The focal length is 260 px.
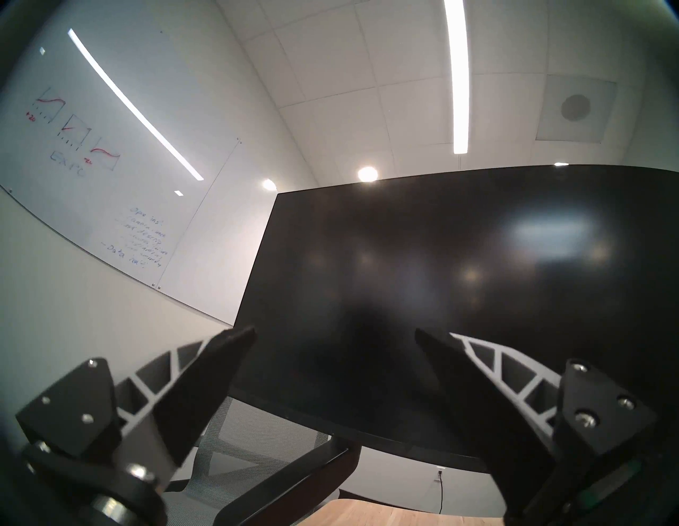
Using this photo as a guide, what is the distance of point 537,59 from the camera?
1417mm

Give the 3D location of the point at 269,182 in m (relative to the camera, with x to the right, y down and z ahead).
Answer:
(-0.615, -0.721, 2.237)

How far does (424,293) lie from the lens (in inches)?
12.70

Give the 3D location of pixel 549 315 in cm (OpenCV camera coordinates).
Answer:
(23.3, 5.7, 25.6)

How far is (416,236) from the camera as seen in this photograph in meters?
0.371

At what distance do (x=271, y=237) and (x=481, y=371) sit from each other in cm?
44.8

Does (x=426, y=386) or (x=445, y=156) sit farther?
(x=445, y=156)

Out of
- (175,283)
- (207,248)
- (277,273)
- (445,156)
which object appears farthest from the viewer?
(445,156)

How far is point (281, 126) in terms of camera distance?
2345mm

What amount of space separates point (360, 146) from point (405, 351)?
8.370ft

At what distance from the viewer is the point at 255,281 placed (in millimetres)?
437

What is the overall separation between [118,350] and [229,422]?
730 millimetres

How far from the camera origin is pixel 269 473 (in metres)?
0.876

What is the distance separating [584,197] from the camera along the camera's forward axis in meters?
0.298

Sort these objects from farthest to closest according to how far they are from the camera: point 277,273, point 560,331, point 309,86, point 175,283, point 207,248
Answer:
point 309,86, point 207,248, point 175,283, point 277,273, point 560,331

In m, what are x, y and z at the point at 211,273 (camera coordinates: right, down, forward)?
(-0.874, 0.066, 1.716)

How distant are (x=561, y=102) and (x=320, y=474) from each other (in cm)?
273.2

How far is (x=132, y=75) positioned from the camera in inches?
42.22

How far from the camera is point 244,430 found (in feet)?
3.221

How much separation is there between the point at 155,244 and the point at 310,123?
1.785m

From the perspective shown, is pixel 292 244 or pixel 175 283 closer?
pixel 292 244

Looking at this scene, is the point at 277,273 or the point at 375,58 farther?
the point at 375,58

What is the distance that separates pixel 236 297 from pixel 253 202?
2.572 feet
